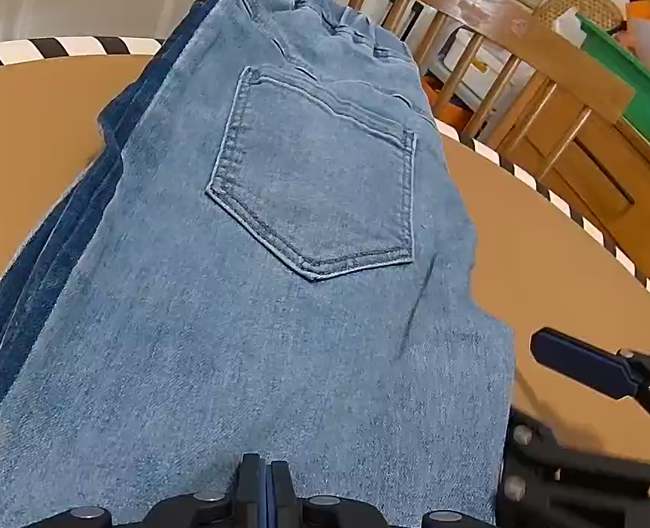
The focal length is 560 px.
camera depth of the spot at (552, 395):
28.5 centimeters
measured depth of the spot at (411, 138):
32.5 centimeters
depth reading for the spot at (13, 127):
24.1 centimeters
the spot at (636, 262) camera depth:
82.9 centimeters
nearer of the spot at (613, 195) and the spot at (473, 182):
the spot at (473, 182)
